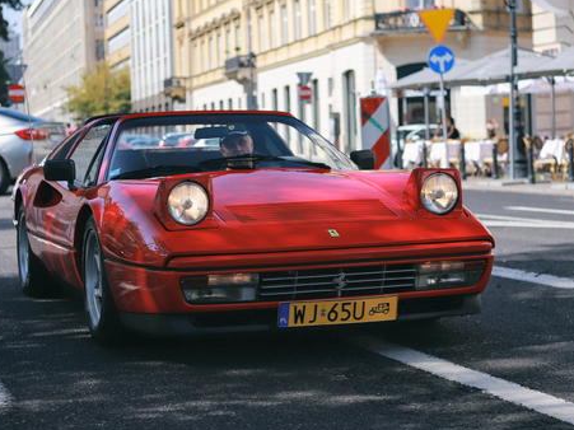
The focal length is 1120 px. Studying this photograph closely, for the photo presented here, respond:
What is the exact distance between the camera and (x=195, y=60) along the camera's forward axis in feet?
237

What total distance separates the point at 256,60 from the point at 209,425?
54.8 m

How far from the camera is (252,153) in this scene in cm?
631

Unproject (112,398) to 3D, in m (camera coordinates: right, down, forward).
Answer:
(-0.72, 0.76, 4.62)

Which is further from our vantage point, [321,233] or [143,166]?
[143,166]

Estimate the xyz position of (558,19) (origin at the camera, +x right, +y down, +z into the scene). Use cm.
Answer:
(732, -528, 3032)

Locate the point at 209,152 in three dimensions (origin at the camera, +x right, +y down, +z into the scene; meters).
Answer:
(-0.43, -0.35, 6.20)

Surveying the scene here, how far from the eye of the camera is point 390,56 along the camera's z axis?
43.8 metres

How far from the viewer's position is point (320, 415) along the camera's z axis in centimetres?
426

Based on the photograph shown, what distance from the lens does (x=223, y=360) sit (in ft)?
17.6

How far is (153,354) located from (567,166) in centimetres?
1899

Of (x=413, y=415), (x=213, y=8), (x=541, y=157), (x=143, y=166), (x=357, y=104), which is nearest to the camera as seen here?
(x=413, y=415)

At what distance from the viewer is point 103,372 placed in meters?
5.16

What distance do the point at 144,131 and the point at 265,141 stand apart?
70 centimetres

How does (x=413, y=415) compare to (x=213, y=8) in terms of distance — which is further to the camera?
(x=213, y=8)

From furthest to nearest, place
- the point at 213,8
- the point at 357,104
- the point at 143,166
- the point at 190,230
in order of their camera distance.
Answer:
the point at 213,8
the point at 357,104
the point at 143,166
the point at 190,230

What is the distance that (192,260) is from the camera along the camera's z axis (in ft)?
16.3

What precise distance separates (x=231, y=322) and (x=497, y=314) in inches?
79.8

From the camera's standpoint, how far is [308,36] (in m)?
50.2

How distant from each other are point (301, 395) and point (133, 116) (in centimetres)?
258

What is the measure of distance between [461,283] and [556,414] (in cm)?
131

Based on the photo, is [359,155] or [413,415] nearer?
[413,415]

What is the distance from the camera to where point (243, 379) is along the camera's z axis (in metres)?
4.94
